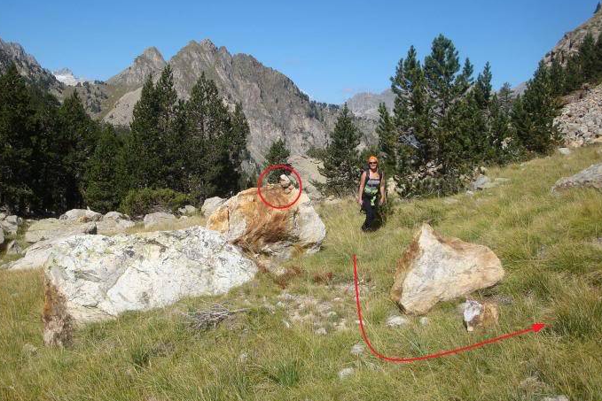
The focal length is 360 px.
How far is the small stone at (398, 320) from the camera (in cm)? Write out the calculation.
Opposite edges: (386, 321), (408, 321)
Real span ≈ 28.1 cm
Span in pixels = 408 − 386 = 22 px
Depth = focal length × real span / span in pixels = 360 × 28.1 / 22 = 459.8 cm
